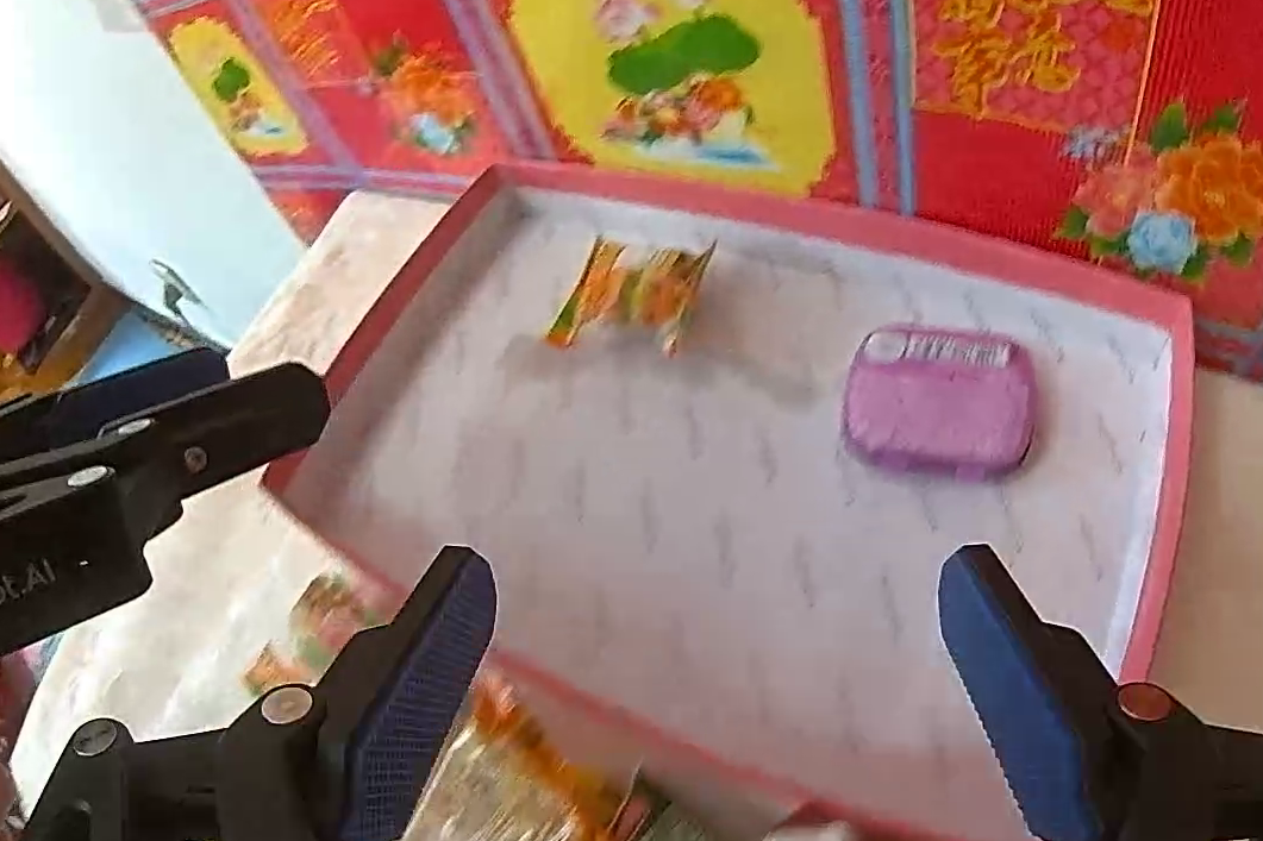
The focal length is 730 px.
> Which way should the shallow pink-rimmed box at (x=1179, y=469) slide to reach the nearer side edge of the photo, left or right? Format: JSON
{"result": "right"}
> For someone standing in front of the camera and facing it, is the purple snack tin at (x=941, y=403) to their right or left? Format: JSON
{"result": "left"}
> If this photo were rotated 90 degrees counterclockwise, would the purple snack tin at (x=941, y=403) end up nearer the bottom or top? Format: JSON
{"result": "top"}
